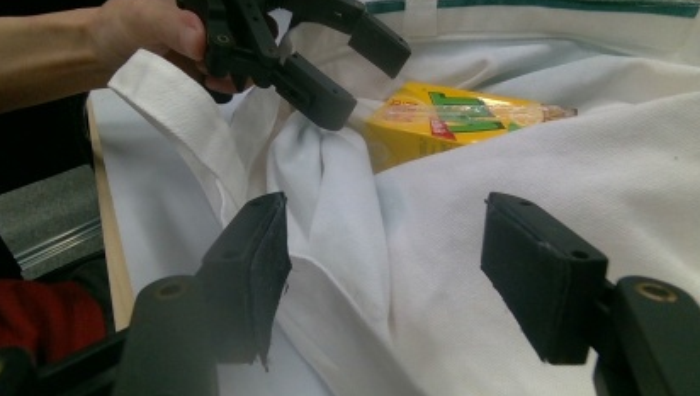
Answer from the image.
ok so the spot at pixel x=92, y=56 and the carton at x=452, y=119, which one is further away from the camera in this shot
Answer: the spot at pixel x=92, y=56
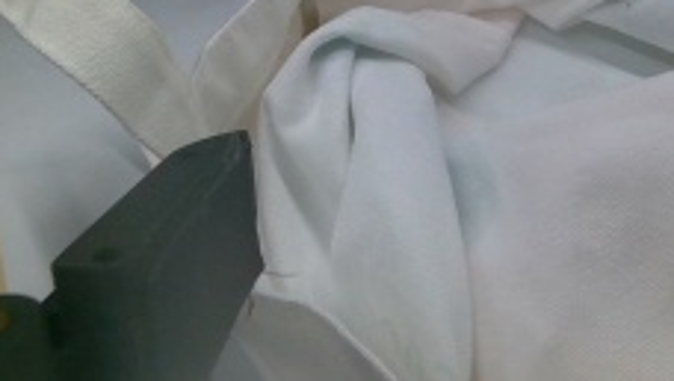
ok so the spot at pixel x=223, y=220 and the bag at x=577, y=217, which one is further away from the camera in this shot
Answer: the bag at x=577, y=217
